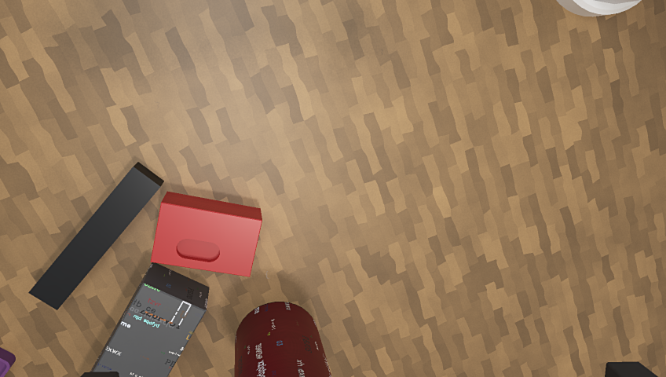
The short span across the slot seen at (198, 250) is 0.015 meters.
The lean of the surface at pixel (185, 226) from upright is 90°.
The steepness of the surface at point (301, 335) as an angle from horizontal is 90°.
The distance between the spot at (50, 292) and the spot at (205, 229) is 0.116 meters.
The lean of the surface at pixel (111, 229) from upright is 90°.
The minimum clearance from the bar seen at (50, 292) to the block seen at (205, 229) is 0.006 meters.
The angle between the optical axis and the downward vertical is 17°.
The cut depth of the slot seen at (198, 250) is 0.005 meters.
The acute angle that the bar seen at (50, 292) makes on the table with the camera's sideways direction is 48°.
